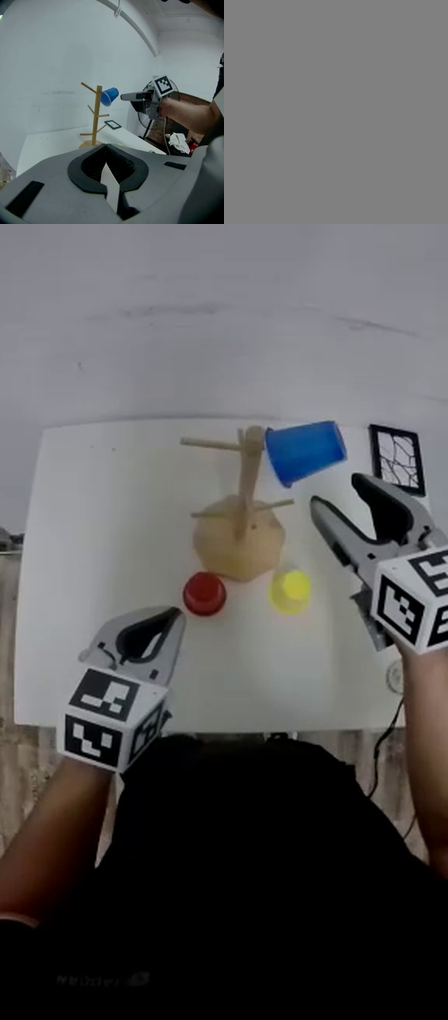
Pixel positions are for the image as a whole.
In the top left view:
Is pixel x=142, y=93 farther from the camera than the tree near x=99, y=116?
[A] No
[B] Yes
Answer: A
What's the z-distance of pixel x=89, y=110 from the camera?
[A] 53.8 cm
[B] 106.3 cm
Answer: A
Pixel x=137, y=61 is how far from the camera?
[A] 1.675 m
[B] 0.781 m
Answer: B
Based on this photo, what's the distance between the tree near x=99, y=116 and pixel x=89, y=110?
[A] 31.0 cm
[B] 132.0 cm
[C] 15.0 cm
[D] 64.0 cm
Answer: A
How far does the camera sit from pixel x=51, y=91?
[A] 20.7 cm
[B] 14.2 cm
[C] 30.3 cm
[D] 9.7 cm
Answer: C
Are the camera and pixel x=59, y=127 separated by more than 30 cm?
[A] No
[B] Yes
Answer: B
